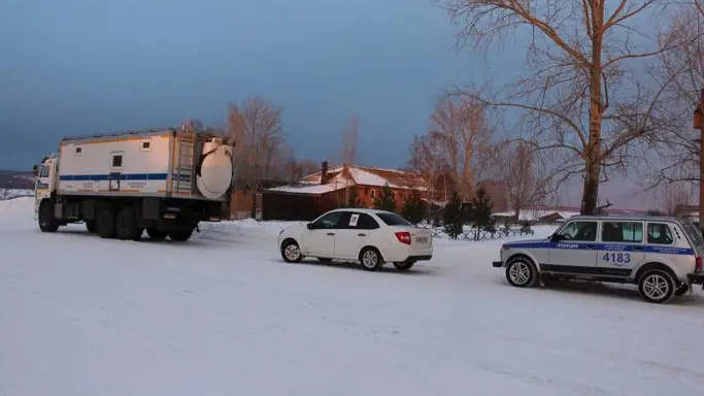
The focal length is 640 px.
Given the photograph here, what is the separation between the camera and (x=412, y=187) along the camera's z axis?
57.3 meters

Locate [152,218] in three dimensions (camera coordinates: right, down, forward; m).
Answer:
(-6.82, 0.69, 21.75)

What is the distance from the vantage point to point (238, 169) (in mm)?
58806

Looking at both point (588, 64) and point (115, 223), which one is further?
point (115, 223)

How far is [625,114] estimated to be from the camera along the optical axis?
17735mm

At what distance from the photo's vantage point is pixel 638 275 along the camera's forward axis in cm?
1239

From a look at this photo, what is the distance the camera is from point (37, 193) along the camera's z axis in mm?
27349

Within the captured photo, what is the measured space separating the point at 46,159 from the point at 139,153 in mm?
7292

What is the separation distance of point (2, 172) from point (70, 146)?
3977cm

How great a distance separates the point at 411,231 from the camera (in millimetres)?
15686

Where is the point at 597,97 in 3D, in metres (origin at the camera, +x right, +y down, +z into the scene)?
(6.92, -2.83, 17.84)

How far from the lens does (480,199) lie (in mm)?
31862

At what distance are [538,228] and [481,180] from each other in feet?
18.8

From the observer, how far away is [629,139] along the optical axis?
57.9 ft

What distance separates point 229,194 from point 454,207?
12.0 metres

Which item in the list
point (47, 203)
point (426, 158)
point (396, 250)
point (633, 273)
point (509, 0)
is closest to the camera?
point (633, 273)

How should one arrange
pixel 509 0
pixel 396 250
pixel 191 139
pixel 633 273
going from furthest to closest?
pixel 191 139
pixel 509 0
pixel 396 250
pixel 633 273

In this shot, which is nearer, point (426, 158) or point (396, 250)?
point (396, 250)

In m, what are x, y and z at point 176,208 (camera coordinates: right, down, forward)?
(-6.01, 0.37, 21.88)

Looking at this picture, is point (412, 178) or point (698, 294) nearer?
point (698, 294)

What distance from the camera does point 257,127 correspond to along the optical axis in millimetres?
63600

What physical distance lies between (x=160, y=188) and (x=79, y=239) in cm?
408

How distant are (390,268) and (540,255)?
4468 mm
